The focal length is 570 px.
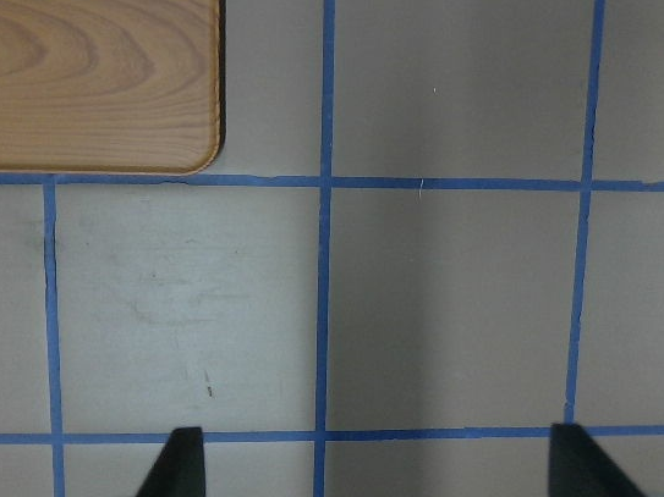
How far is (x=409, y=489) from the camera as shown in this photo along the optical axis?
1.806 ft

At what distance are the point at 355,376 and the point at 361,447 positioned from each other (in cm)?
7.0

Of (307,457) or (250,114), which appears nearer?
(250,114)

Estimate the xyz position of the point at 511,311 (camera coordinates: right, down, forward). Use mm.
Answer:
(168, 60, 532)

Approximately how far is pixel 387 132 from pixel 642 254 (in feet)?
0.882

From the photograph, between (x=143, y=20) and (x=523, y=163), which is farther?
(x=523, y=163)

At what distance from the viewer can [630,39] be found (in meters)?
0.504

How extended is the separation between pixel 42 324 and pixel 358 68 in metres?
0.361

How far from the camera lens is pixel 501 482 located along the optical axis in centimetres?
55.6

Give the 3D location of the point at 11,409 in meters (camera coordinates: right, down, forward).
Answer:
(-0.290, 0.146, 0.514)

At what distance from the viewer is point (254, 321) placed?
20.38 inches

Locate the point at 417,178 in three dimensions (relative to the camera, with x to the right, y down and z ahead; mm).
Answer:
(77, -63, 509)

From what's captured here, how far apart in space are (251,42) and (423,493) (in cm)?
45.0

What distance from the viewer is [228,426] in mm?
530

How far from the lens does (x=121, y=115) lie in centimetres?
48.3

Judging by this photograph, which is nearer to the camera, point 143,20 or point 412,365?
point 143,20

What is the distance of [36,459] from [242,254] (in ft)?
0.882

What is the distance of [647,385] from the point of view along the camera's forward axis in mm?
552

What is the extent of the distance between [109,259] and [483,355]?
354mm

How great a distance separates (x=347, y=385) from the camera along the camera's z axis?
0.532m

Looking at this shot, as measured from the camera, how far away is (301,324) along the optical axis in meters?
0.521
